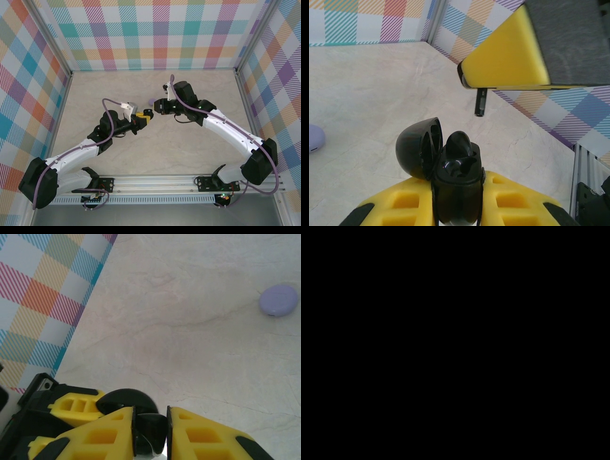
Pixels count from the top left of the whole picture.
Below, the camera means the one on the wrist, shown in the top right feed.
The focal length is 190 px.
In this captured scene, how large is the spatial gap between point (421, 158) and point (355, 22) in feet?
2.046

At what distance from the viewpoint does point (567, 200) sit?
0.424m

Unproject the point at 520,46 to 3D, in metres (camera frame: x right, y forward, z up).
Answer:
(0.027, 0.078, 0.029)

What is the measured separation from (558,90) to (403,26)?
61.2cm

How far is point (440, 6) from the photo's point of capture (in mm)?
748

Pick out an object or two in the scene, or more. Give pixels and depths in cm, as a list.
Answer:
- open black charging case (457, 184): 6.5 cm
- black earbud (480, 100): 10.7 cm

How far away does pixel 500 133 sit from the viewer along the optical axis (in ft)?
1.685

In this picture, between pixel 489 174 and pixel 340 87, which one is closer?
pixel 489 174

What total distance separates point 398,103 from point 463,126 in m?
0.167

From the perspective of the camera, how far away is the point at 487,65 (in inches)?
3.49

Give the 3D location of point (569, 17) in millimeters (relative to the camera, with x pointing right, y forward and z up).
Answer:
(47, 75, 39)

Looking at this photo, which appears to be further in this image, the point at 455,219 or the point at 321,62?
the point at 321,62

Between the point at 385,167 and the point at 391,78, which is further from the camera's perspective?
the point at 391,78

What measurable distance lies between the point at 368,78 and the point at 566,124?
66.3 cm

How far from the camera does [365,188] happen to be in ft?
0.890

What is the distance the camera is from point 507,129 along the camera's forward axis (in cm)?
54.1

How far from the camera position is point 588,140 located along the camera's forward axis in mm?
639

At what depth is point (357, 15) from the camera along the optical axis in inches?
21.04
